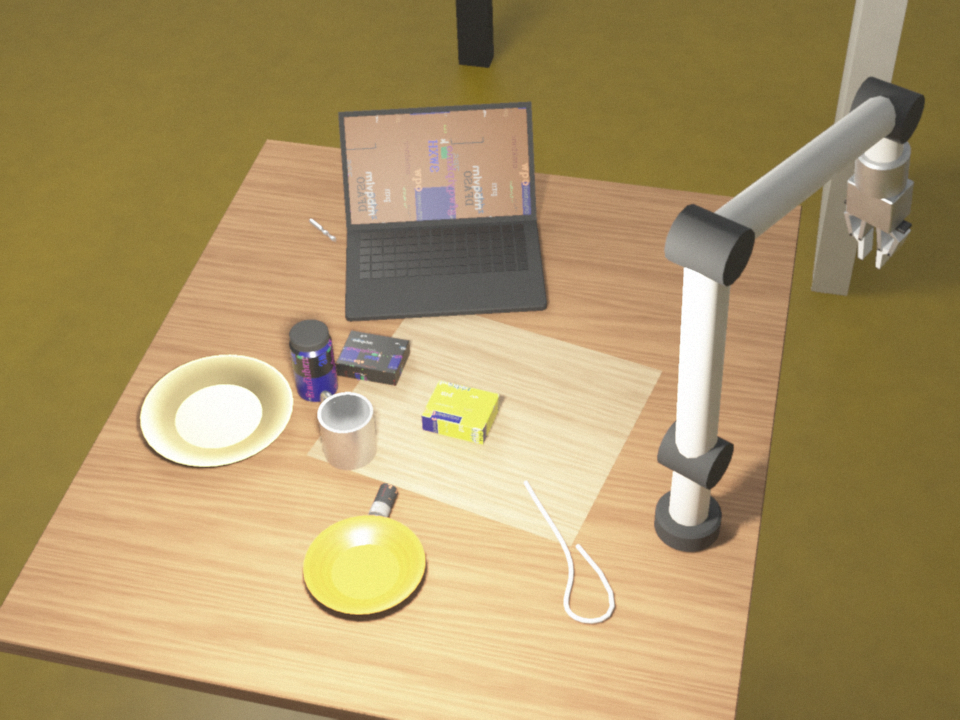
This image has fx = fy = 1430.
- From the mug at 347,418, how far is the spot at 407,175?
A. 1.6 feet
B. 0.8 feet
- A. 1.6 feet
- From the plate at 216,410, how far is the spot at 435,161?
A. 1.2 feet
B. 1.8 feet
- B. 1.8 feet
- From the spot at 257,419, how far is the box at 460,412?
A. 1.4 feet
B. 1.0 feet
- B. 1.0 feet
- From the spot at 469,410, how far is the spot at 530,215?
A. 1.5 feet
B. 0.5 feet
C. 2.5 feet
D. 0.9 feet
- A. 1.5 feet
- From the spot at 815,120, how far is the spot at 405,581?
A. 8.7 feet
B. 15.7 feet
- A. 8.7 feet
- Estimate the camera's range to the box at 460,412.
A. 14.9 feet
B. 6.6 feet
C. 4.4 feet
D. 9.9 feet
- B. 6.6 feet
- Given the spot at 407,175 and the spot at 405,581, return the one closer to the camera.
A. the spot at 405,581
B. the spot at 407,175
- A. the spot at 405,581
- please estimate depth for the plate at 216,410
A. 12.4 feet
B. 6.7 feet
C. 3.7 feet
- B. 6.7 feet
